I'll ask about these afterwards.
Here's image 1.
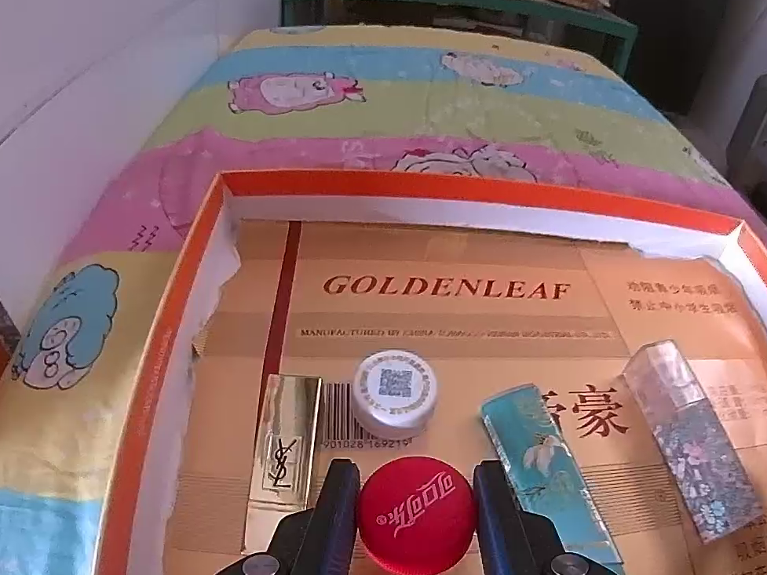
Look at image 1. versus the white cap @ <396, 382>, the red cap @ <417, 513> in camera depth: closer
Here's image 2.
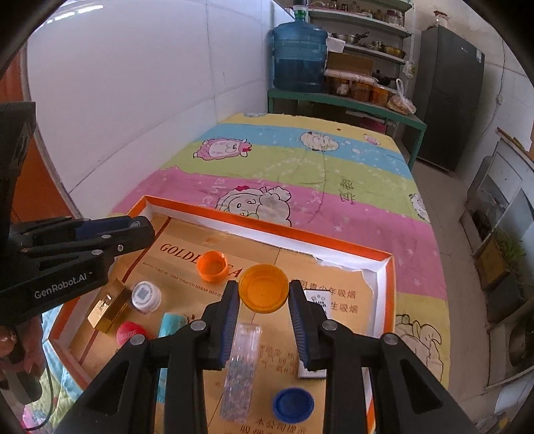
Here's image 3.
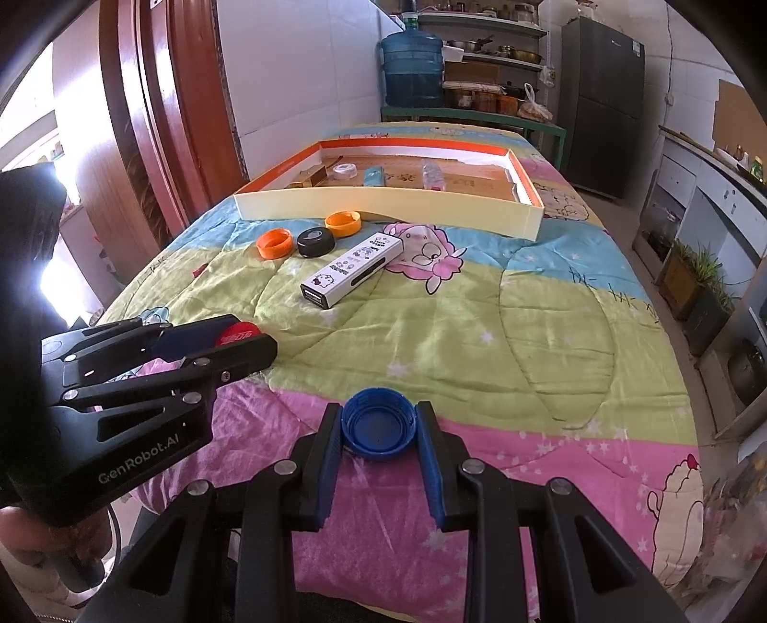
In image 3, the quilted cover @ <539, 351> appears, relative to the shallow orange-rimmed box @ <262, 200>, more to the right.
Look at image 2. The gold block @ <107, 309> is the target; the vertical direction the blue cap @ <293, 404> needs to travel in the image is up.
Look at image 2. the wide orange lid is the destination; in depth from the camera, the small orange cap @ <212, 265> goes closer
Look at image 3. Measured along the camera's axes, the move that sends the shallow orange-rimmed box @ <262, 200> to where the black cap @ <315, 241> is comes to 3 inches right, 2 inches down and 2 inches back.
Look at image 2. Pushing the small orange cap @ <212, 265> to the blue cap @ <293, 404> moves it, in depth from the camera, closer
